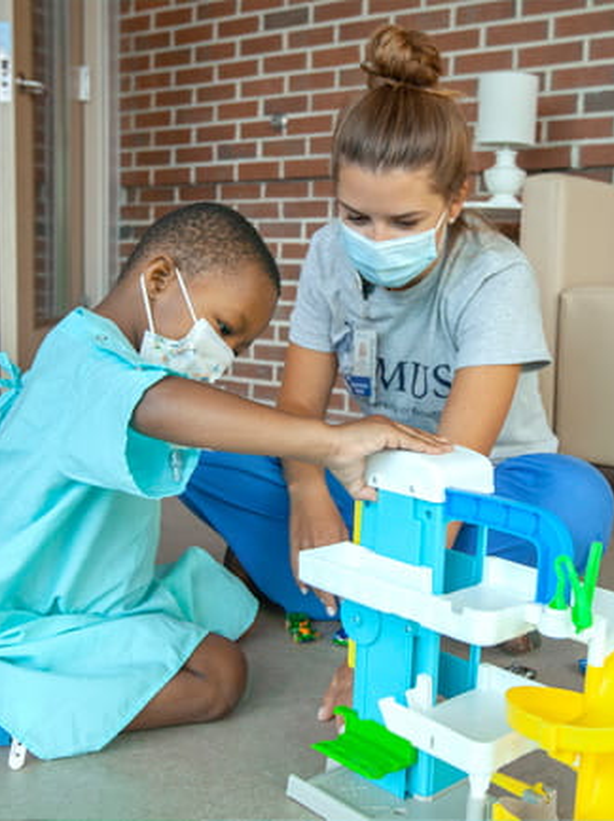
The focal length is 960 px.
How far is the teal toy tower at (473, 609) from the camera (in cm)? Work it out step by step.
Edges: (462, 449), (464, 820)
True size: about 30.4 cm
Size in the image = sqrt((464 - 462)^2 + (820 - 449)^2) = 371 px
Distance = focal length * true size / size in the image = 960 * 30.4 / 371 = 78.7 cm
